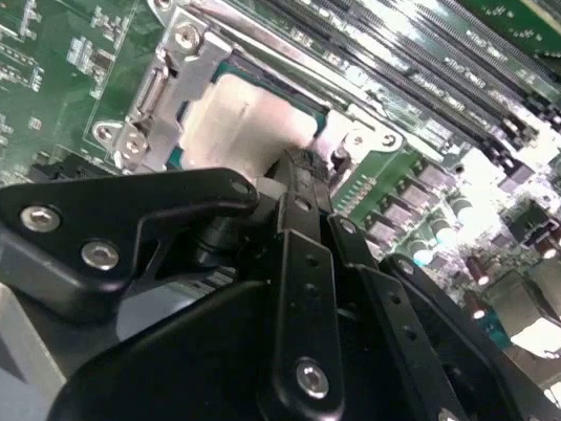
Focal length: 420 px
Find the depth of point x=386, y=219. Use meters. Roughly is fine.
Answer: 0.17 meters
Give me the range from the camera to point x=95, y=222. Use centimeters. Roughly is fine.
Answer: 7 centimeters
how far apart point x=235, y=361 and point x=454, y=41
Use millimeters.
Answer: 124 millimeters
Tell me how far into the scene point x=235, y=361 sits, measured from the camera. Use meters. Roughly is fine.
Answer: 0.07 meters
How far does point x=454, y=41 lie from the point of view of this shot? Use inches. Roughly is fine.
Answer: 5 inches
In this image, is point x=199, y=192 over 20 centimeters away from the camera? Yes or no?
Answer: no
